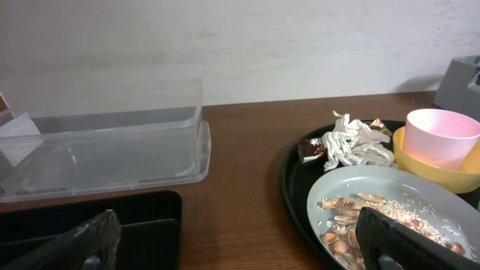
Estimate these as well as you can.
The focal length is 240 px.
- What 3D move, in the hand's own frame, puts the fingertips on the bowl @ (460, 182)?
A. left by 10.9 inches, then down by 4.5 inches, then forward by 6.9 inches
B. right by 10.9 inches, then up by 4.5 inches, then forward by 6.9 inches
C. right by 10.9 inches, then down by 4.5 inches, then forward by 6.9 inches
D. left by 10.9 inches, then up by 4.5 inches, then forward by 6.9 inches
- C. right by 10.9 inches, then down by 4.5 inches, then forward by 6.9 inches
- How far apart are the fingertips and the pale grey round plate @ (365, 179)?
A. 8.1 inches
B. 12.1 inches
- B. 12.1 inches
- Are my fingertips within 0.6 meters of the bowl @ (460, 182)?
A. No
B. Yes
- B. Yes
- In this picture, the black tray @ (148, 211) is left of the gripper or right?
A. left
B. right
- A. left
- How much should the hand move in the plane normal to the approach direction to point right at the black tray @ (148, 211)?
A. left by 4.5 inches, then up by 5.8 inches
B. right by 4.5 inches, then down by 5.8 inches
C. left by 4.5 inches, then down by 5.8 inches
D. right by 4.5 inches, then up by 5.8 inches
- C. left by 4.5 inches, then down by 5.8 inches
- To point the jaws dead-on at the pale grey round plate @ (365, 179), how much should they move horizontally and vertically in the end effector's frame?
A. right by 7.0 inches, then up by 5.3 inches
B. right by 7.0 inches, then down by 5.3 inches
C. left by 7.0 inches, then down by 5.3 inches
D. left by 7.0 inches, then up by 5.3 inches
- B. right by 7.0 inches, then down by 5.3 inches
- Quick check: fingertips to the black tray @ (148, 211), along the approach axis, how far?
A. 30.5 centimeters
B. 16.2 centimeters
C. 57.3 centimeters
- B. 16.2 centimeters
